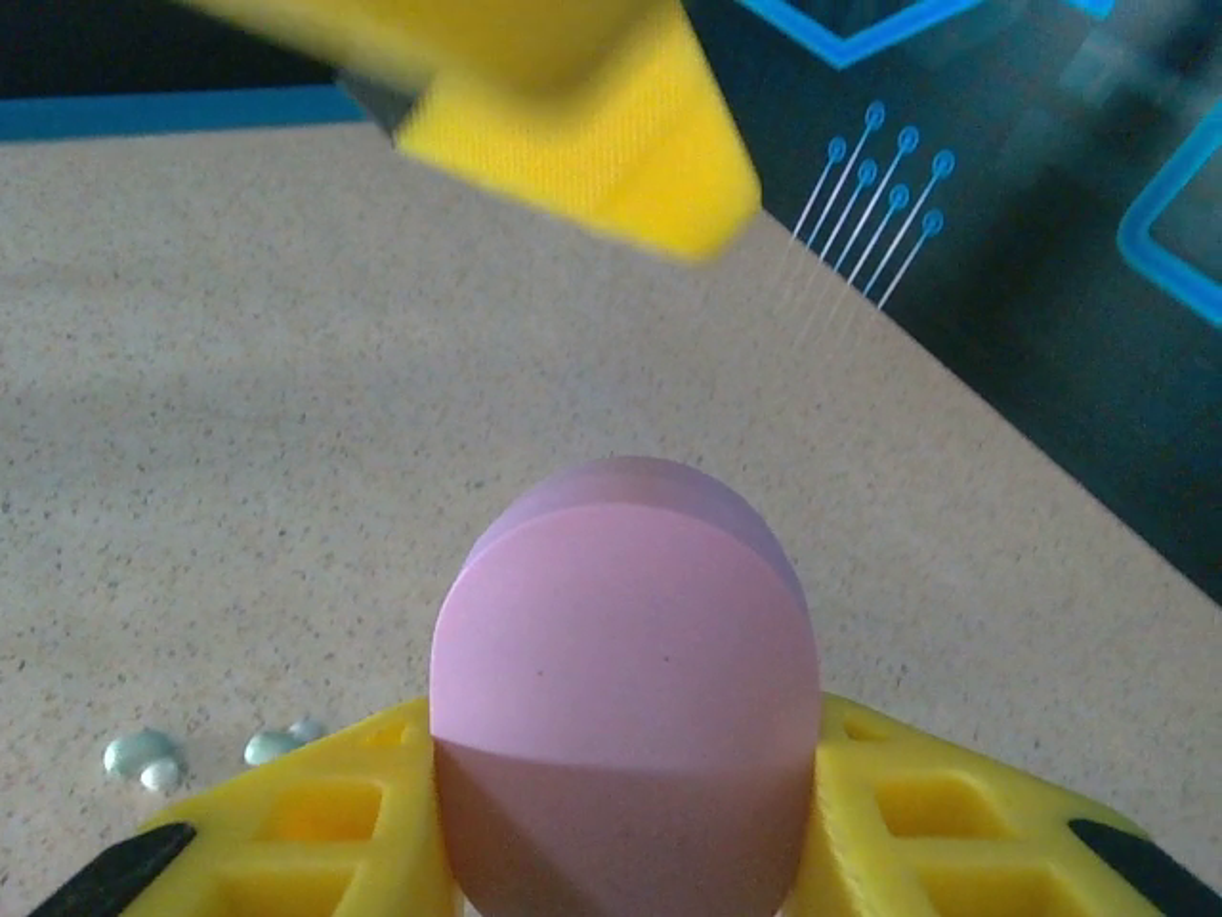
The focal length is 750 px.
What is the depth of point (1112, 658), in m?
0.450
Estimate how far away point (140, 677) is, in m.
0.314
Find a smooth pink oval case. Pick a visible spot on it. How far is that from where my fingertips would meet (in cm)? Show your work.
Where the fingertips would meet: at (624, 744), depth ≈ 9.3 cm
Smooth pink oval case: at (625, 677), depth ≈ 7.1 cm
Forward = object depth − fingertip depth = 7.1 − 9.3 = -2.2 cm
Right of the fingertips ≈ 0.0 cm
Down from the fingertips ≈ -1.5 cm
Total distance = √(forward² + right² + down²) = √((-2.2)² + 0.0² + (-1.5)²) = 2.7 cm
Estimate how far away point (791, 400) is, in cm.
53.7
